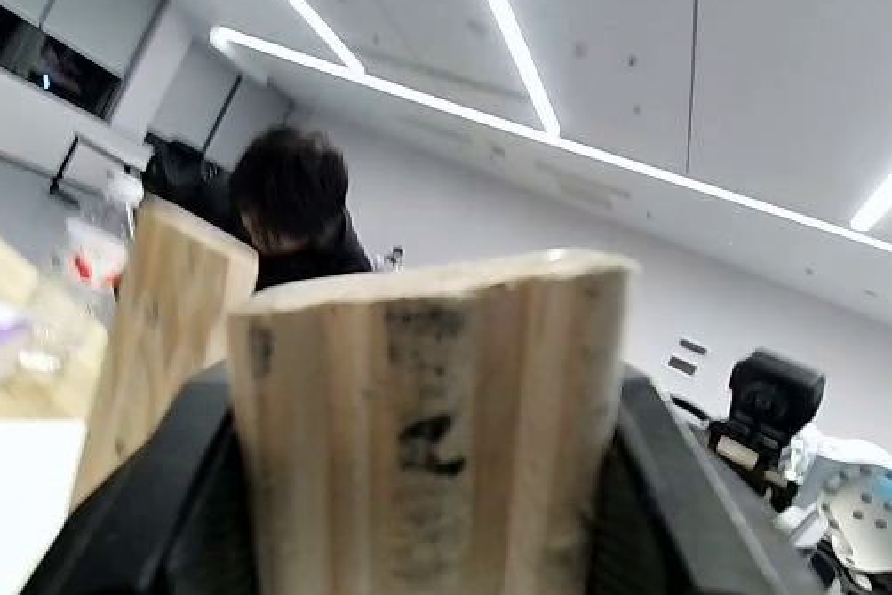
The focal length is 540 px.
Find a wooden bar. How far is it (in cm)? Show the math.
Position in the image: (423, 411)
Opposite edges: (247, 468), (599, 468)
Span in pixels = 599 - 247 = 352 px
True span ≈ 4.3 cm
Depth = focal length * true span / span in pixels = 540 * 4.3 / 352 = 6.6 cm
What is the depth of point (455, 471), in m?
0.063
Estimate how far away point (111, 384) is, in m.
0.170
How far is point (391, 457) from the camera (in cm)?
6.3
